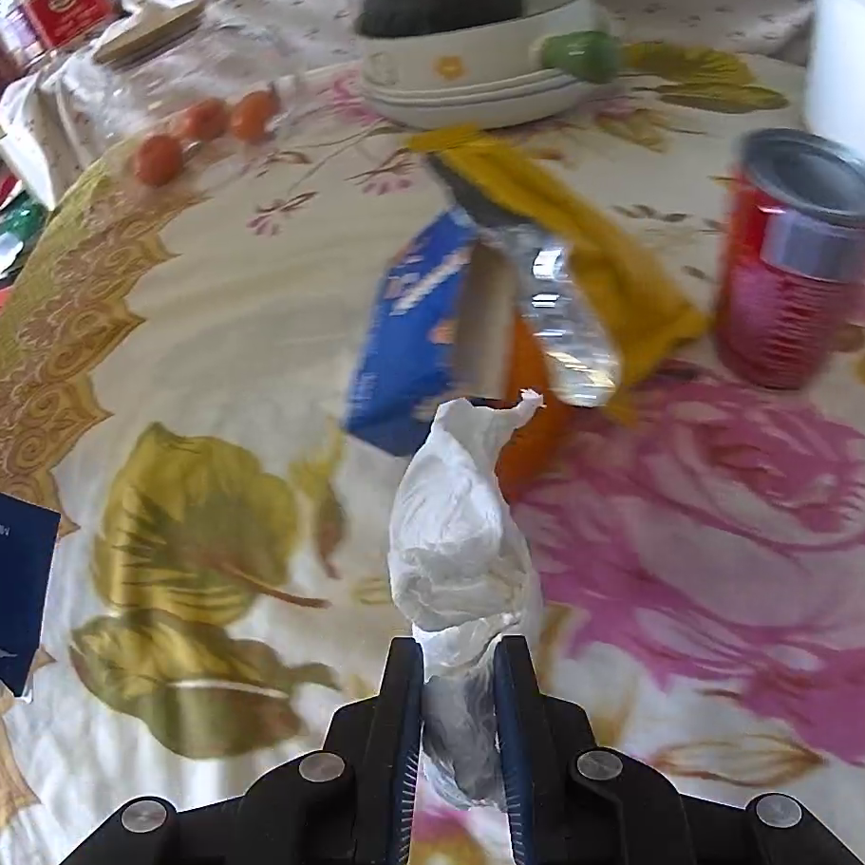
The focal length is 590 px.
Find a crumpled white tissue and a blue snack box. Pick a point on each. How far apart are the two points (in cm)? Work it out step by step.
Crumpled white tissue: at (460, 532), depth ≈ 12.1 cm
Blue snack box: at (418, 332), depth ≈ 17.5 cm
Offset across the image ≈ 6.0 cm
Depth offset = 17.5 - 12.1 = 5.4 cm
Straight-line distance = √(offset across the image² + depth offset²) = √(6.0² + 5.4²) = 8.1 cm
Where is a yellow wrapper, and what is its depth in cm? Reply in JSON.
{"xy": [570, 237], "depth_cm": 17.0}
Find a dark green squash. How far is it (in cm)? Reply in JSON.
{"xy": [453, 18], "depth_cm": 23.7}
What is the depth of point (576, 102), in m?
0.276
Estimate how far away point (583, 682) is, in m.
0.163
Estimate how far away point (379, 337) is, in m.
0.201
